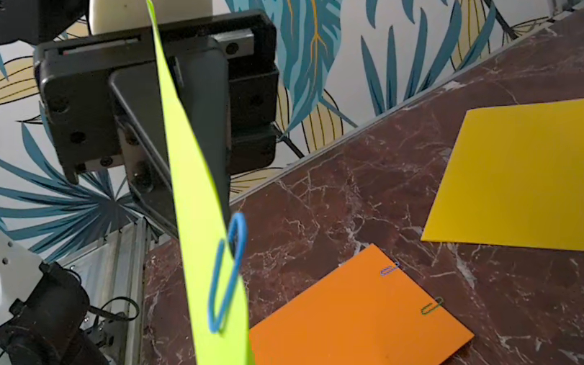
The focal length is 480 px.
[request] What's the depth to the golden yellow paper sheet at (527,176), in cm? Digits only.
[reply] 51.8
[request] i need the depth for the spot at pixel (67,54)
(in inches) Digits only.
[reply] 6.8
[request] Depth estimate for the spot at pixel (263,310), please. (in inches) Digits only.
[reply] 20.6
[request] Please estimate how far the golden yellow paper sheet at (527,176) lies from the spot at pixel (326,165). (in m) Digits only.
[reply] 0.252
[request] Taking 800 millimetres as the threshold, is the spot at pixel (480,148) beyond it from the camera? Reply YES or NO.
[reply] NO
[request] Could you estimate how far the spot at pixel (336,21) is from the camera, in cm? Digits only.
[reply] 72.9
